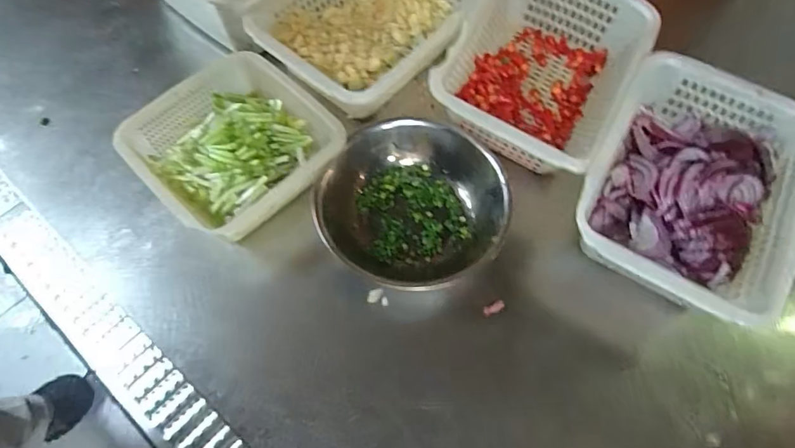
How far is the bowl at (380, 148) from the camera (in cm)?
47.9
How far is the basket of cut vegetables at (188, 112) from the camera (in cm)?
49.3
